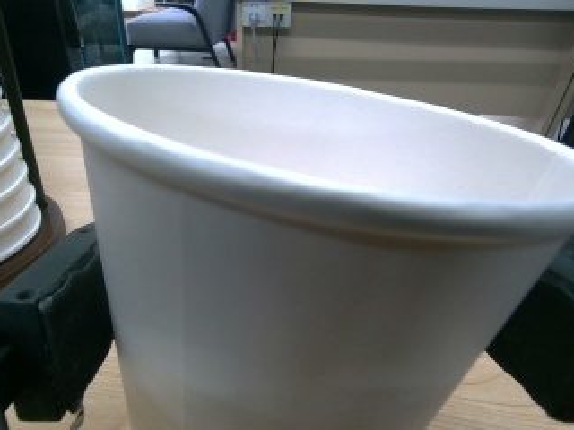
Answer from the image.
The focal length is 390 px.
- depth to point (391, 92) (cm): 151.5
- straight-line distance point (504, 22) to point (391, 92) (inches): 16.5
